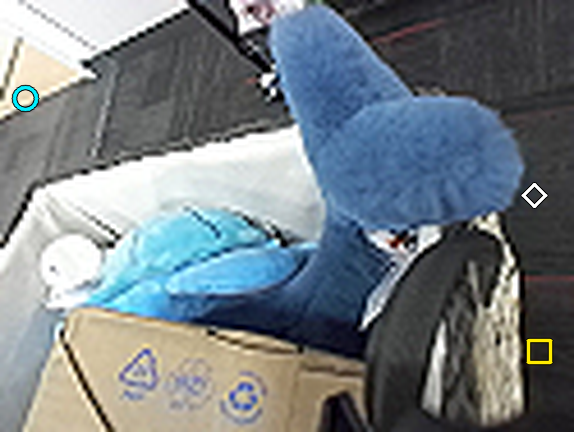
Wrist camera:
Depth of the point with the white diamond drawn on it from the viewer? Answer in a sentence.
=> Looking through the camera, the point with the white diamond drawn on it is about 0.74 m away.
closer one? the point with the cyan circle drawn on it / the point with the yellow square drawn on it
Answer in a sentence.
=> When the point with the cyan circle drawn on it and the point with the yellow square drawn on it are compared by distance to the camera, the closer is the point with the yellow square drawn on it.
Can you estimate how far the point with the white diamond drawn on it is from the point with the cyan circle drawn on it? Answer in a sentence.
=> The distance of the point with the cyan circle drawn on it from the point with the white diamond drawn on it is about 2.73 m.
